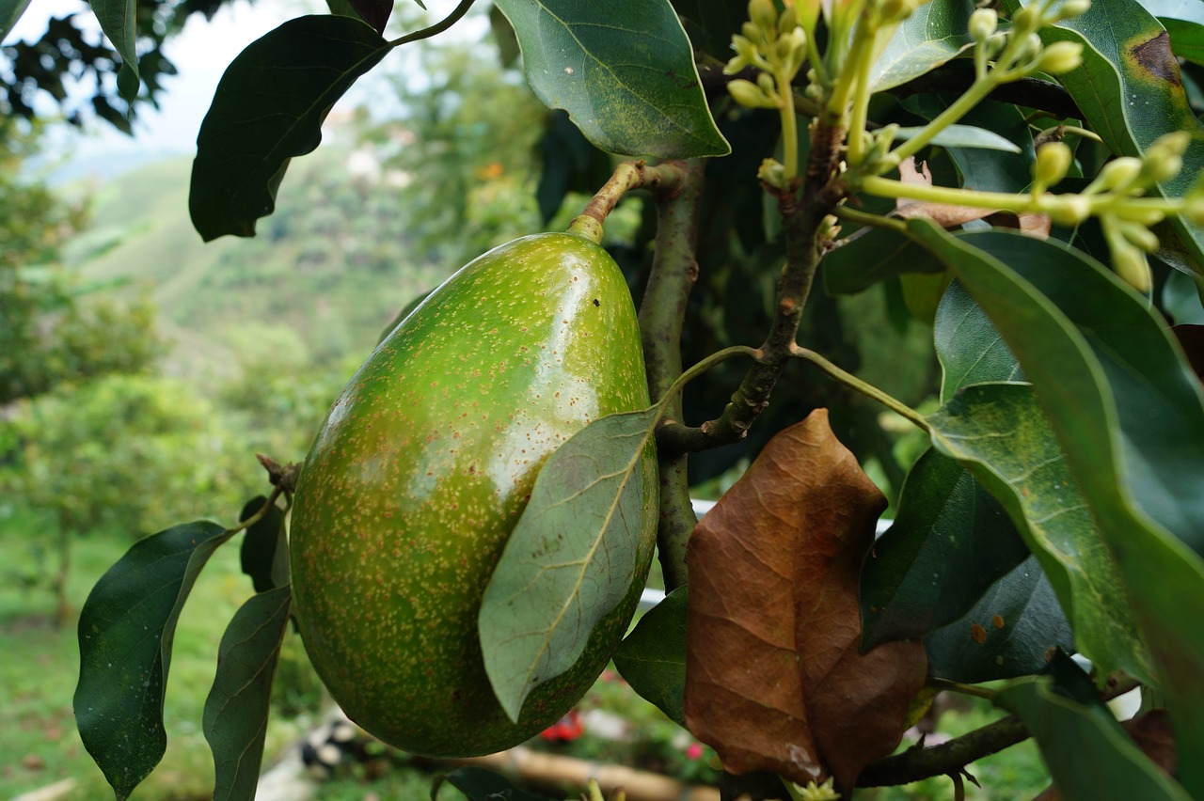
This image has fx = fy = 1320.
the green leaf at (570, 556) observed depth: 32.0 centimeters
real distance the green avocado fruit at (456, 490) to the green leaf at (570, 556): 3.6 centimeters
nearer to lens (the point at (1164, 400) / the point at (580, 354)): The point at (1164, 400)
